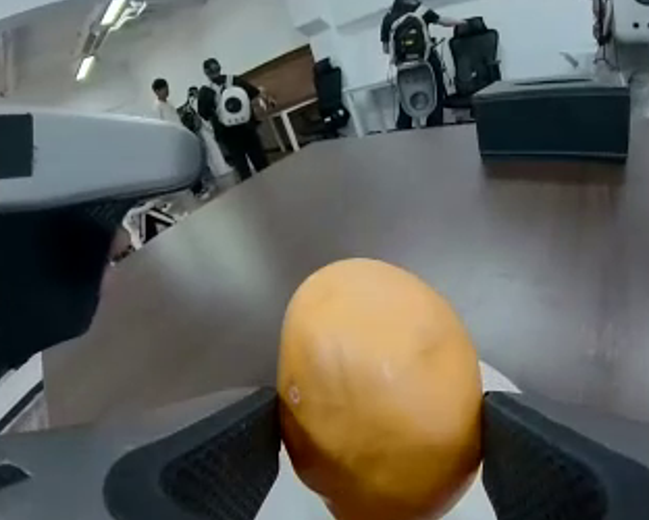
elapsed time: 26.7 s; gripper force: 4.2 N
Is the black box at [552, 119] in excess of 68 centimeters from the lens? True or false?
False
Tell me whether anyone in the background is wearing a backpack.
Yes, someone is.
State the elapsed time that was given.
The elapsed time is 26.7 s.
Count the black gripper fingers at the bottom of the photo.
There are two black gripper fingers.
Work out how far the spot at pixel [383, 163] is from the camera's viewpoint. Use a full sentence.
Relative to the camera, the spot at pixel [383, 163] sits at a depth of 59.1 centimeters.
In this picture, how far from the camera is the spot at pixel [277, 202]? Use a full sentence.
The depth of the spot at pixel [277, 202] is 61.0 centimeters.
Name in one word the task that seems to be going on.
Grasping
